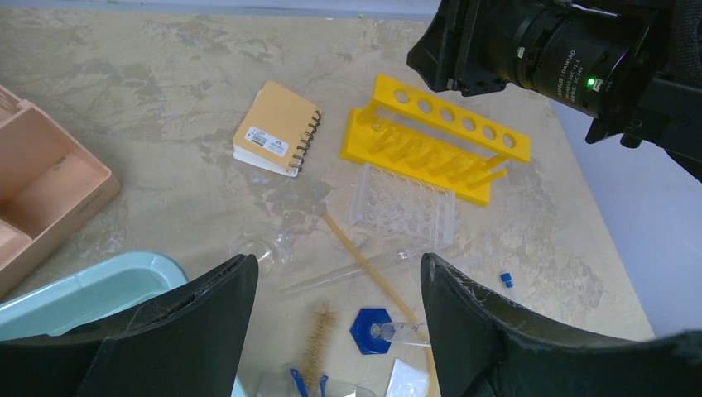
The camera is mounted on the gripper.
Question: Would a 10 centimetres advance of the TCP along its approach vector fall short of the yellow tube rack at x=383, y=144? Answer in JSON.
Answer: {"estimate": true}

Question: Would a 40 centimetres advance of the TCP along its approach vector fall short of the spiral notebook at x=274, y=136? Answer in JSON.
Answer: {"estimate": false}

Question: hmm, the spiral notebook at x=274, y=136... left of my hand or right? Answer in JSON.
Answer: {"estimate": "left"}

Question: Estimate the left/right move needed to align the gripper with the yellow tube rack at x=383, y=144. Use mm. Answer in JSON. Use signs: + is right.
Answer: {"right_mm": 44}

